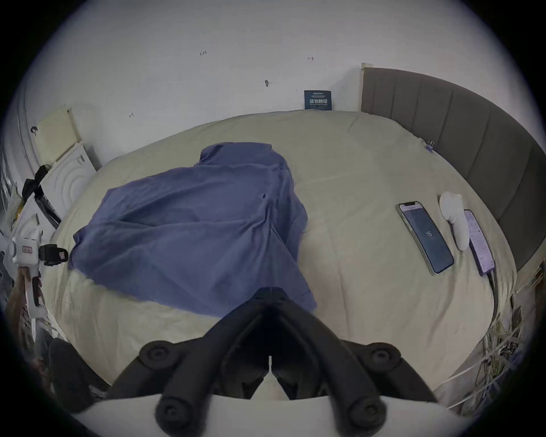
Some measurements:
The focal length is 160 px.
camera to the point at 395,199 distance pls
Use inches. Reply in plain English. Along the camera's viewing axis, the point at 395,199 is 9.7 in out.
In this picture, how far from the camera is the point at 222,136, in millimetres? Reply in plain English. The camera is separated from the point at 222,136 by 549 mm.
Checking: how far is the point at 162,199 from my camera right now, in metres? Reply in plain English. From the lens, the point at 162,199 is about 0.255 m away.
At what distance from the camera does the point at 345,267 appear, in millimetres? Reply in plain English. Along the camera's viewing axis, the point at 345,267 is 189 mm out.
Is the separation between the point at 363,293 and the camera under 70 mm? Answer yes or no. no
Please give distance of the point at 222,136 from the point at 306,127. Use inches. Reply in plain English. The point at 222,136 and the point at 306,127 sit about 12.4 in from each other.
